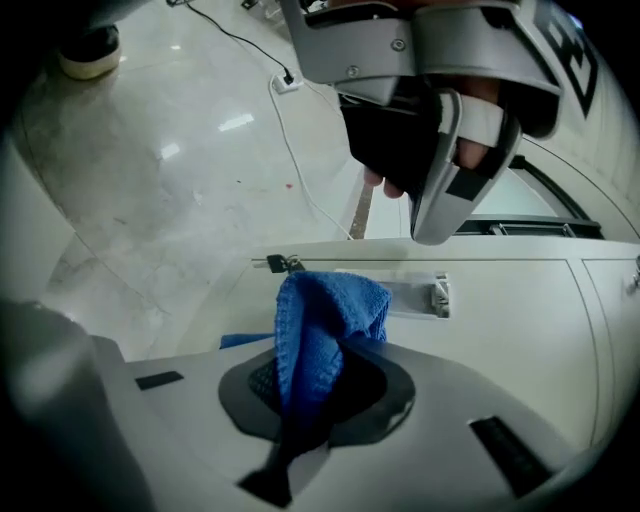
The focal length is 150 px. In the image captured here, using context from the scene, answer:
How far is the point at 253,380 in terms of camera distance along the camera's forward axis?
2.09 inches

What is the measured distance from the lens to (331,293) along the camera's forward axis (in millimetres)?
81

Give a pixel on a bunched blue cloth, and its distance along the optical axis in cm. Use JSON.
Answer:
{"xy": [325, 329], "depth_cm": 8.1}

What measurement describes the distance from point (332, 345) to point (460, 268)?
4.76 inches

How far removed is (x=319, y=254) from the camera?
0.634 feet

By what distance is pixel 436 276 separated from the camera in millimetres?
107

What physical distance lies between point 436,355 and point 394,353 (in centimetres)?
4.3

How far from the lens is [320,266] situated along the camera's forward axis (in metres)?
0.178

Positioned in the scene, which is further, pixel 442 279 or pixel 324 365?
pixel 442 279

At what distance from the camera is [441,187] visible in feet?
0.204

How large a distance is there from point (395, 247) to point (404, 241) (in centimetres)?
1.2

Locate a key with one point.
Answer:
(280, 263)

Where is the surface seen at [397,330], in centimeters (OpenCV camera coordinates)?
(5.7, 5.6, 9.8)

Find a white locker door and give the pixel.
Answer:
(489, 340)

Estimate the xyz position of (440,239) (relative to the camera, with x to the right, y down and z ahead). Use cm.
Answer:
(8.9, -1.2, 9.4)

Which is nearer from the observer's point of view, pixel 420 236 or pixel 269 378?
pixel 269 378

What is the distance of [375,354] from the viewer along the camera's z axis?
0.065 meters

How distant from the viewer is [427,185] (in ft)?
0.233

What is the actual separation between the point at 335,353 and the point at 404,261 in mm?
104
